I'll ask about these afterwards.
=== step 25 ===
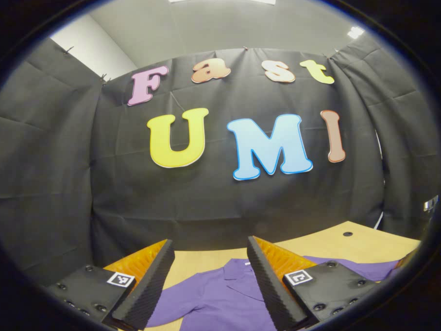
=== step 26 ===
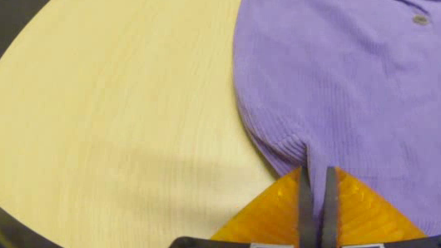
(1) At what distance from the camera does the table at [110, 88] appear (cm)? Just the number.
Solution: 26.0
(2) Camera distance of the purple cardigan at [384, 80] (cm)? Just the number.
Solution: 21.2
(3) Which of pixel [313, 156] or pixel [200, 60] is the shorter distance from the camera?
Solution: pixel [313, 156]
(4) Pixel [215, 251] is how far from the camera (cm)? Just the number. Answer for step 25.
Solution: 65.8
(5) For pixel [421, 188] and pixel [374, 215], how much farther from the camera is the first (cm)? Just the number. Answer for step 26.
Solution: 6.1
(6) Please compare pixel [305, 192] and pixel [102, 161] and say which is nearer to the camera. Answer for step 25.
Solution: pixel [305, 192]
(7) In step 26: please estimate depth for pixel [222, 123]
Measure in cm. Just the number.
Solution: 22.9
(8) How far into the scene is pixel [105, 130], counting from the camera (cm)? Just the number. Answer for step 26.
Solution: 23.8
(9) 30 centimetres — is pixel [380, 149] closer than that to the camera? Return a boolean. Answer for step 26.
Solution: True
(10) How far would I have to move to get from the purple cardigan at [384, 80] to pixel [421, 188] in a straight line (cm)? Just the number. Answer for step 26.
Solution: 12.4
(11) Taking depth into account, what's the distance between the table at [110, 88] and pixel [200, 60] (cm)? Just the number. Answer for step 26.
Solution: 10.2
